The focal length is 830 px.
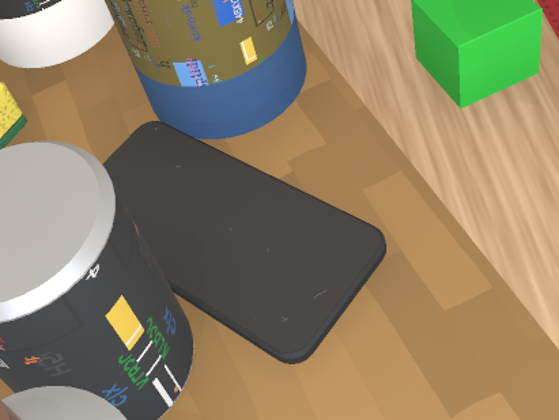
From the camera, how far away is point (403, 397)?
0.329 metres

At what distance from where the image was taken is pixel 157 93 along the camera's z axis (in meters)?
0.409

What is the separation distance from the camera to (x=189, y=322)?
364mm

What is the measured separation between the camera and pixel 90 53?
0.482 m

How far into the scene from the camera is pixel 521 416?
31.8 cm

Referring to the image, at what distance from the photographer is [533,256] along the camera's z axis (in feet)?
1.164

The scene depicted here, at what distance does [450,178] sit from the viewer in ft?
1.260

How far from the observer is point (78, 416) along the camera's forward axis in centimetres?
22.2
